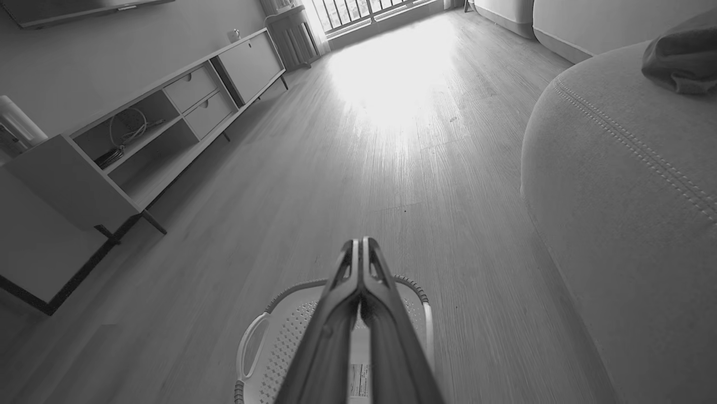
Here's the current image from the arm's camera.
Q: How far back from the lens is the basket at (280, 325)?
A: 19.5 inches
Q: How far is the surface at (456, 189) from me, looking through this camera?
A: 31.4 inches
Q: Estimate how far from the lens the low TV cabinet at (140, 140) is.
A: 48.1 inches
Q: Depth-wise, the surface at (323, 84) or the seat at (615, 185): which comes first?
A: The seat at (615, 185)
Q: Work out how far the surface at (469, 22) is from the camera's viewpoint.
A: 87.0 inches
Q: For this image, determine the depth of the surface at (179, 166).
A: 51.6 inches
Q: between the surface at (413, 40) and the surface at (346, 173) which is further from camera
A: The surface at (413, 40)
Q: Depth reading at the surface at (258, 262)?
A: 33.8 inches
